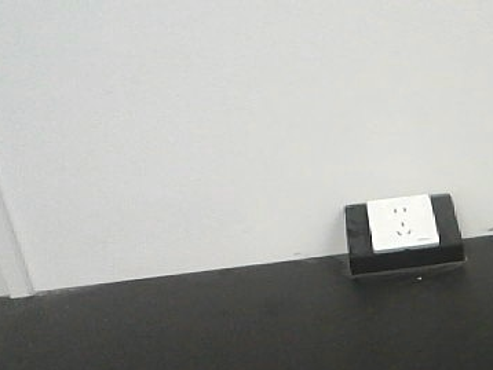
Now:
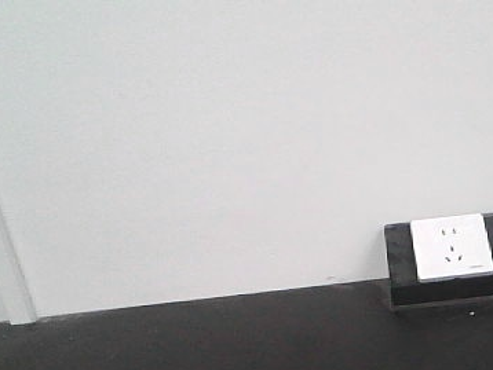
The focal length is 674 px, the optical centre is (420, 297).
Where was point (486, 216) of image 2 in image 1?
[433, 197]
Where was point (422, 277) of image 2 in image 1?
[376, 249]
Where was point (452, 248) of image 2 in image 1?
[403, 224]
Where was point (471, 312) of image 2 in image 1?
[419, 278]
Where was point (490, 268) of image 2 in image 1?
[436, 241]
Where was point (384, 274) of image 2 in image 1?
[344, 248]
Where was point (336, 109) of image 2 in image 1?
[299, 104]
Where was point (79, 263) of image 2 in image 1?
[72, 243]
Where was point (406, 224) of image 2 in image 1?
[363, 205]
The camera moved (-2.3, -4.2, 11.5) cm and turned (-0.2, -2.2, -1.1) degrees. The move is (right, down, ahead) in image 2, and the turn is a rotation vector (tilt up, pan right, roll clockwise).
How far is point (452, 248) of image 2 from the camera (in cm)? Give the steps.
Match in image 1: (403, 224)
Lens distortion: small
Without the rotation = (403, 224) rotated by (0.2, 2.2, 1.1) degrees = (430, 222)
Shift in y = 222 - 248 = -26 px
Pixels from centre = 222 - 297 = -75 px
Depth = (focal length × move down - pixels from centre × move ahead) / shift = (674 × (-4.2) - (-75) × 11.5) / (-26) = (-2830.8 - (-862.5)) / (-26) = -1968.3 / (-26) = 75.7 cm
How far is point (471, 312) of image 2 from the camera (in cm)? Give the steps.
Match in image 1: (419, 278)
Lens distortion: small
Without the rotation = (419, 278) rotated by (0.2, 2.2, 1.1) degrees = (445, 276)
Shift in y = 276 - 312 = -36 px
Pixels from centre = 276 - 297 = -21 px
Depth = (focal length × move down - pixels from centre × move ahead) / shift = (674 × (-4.2) - (-21) × 11.5) / (-36) = (-2830.8 - (-241.5)) / (-36) = -2589.3 / (-36) = 71.9 cm
